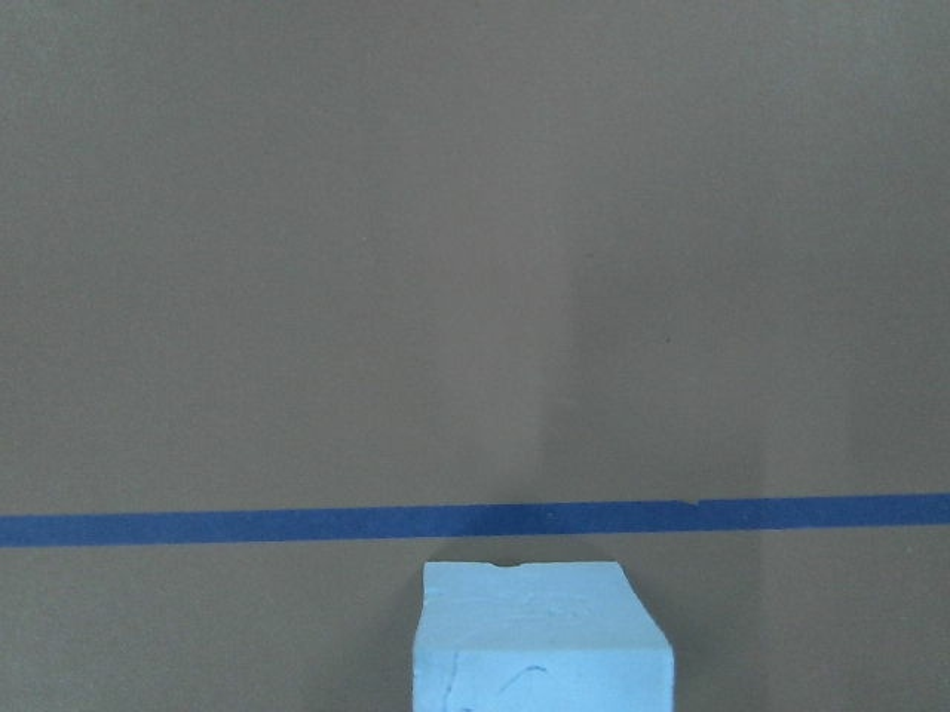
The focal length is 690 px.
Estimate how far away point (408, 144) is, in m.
0.208
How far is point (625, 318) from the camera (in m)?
0.212
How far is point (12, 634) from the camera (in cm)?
21.7
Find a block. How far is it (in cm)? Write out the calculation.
Pixel: (529, 637)
Edges: (416, 637), (664, 637)
Size in the image = 664 − 416 = 248 px
Physical size ≈ 5.9 cm
Distance from the camera = focal length × physical size ÷ size in the image = 690 × 5.9 ÷ 248 = 16.4 cm
